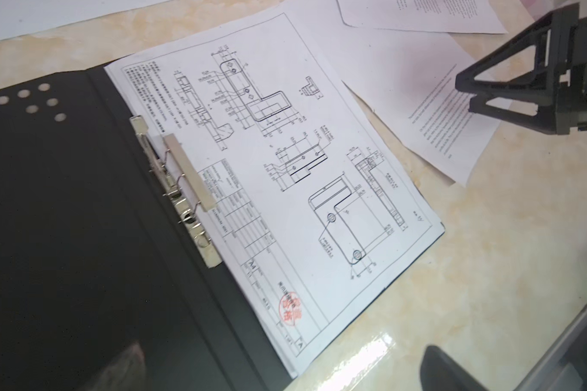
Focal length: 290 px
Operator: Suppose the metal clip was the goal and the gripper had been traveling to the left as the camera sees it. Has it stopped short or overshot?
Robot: stopped short
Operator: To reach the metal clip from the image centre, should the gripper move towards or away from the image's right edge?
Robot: away from
